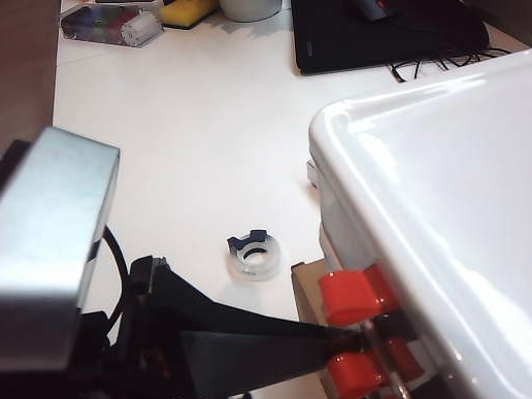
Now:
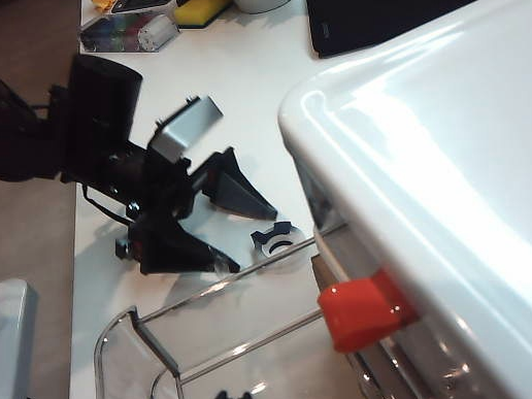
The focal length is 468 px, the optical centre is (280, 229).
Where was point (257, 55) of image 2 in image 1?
[241, 63]
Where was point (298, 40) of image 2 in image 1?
[282, 54]
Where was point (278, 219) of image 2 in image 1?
[255, 227]
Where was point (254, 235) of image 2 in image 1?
[230, 240]
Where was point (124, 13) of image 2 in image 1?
[108, 5]
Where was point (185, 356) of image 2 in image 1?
hidden
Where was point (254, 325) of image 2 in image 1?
hidden
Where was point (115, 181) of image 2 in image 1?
hidden
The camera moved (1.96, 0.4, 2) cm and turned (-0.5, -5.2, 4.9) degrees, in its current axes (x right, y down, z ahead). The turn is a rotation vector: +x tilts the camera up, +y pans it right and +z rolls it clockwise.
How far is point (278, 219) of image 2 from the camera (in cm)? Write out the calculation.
Same point in image 1: (255, 227)
Lens distortion: small
Without the rotation = (255, 227) rotated by (0.5, 5.2, -4.9) degrees = (297, 223)
Disparity in x = 297 − 278 = 19 px
Pixels from centre = 297 − 280 = 17 px
Depth = (focal length × move right − pixels from centre × move ahead) / disparity = (468 × 1.96 − 17 × 2) / 19 = (917.28 − 34) / 19 = 883.28 / 19 = 46.5 cm
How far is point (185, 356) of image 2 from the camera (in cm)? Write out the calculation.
Same point in image 1: hidden, so can't triangulate
Depth ≈ 39.0 cm
